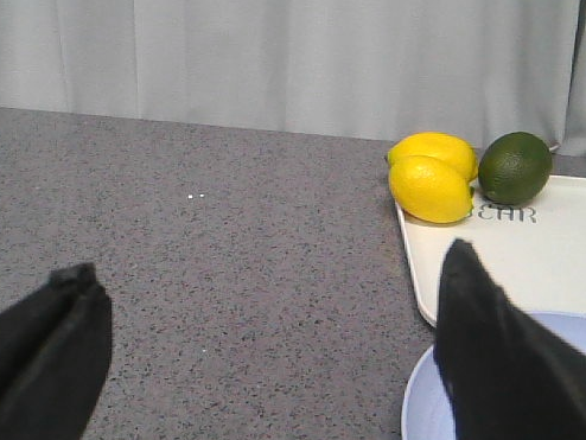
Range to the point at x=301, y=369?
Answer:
397 millimeters
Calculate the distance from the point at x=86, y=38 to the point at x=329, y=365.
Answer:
499 millimeters
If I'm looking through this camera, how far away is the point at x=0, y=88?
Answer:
721 millimeters
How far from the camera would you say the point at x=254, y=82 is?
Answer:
702 millimeters
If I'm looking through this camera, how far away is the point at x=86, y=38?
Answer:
680 millimeters
